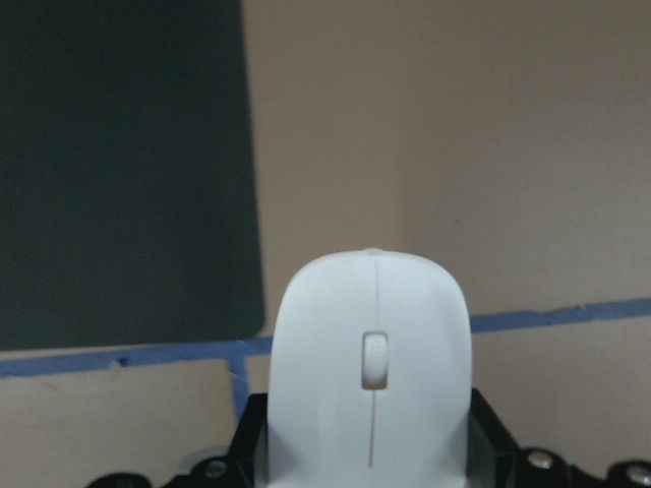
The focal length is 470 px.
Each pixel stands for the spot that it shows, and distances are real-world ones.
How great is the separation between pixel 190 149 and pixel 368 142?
0.278 ft

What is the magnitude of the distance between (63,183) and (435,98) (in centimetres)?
18.1

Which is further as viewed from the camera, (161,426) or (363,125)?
(161,426)

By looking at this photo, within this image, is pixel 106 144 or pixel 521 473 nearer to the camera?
pixel 521 473

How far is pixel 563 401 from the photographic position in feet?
0.85

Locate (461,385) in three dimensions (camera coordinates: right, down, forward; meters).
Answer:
(0.040, 0.042, 0.141)

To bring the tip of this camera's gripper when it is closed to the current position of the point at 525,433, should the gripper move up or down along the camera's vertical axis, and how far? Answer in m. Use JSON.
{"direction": "down", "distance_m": 0.048}

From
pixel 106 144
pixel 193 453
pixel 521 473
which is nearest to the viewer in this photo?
pixel 521 473

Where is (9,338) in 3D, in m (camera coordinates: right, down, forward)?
(-0.160, 0.047, 0.237)

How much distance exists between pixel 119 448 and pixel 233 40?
21.7 centimetres

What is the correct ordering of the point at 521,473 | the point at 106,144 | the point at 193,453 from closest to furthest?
the point at 521,473, the point at 106,144, the point at 193,453

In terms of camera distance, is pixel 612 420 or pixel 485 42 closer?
pixel 485 42

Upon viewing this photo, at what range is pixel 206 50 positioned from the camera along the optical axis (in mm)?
216

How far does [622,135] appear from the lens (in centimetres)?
23.4

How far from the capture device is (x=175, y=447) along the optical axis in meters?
0.25

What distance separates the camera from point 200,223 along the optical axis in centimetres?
23.1

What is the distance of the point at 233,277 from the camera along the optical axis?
0.778ft

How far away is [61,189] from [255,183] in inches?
3.59

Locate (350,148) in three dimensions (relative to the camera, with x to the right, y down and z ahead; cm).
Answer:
(1.1, -4.6, 22.9)

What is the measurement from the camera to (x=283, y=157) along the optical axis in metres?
0.23

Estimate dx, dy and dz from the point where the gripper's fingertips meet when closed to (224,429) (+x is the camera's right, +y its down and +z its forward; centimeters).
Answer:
(-6.7, 4.2, 9.3)

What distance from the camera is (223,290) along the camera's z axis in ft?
0.78

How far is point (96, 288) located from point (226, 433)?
10.2cm

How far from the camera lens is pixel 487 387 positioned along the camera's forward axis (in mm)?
256

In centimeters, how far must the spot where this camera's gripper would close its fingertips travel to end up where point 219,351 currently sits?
10.8

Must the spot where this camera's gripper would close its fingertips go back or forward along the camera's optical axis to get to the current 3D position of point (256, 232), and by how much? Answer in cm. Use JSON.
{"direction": "forward", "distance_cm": 7.3}
